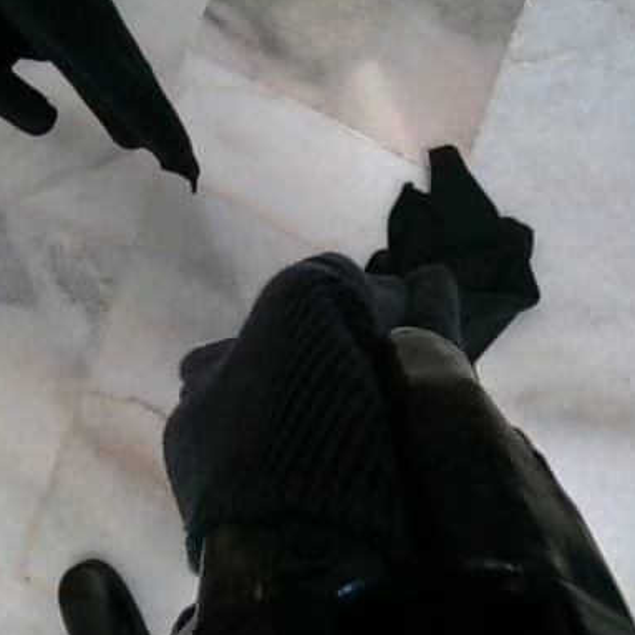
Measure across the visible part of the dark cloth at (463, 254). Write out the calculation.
Actual span ≈ 15.8 cm
Edge pixels: (398, 198), (526, 308)
Span in the image = √((526 - 398)² + (308 - 198)²) = 169 px
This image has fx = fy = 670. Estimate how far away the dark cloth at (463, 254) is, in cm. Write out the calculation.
Depth = focal length · actual span / span in the image = 670 · 15.8 / 169 = 62.6 cm
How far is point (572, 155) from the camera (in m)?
0.630
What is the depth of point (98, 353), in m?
0.677
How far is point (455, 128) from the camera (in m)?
0.648
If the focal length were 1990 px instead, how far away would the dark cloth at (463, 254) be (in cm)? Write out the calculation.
Depth = focal length · actual span / span in the image = 1990 · 15.8 / 169 = 186.0 cm
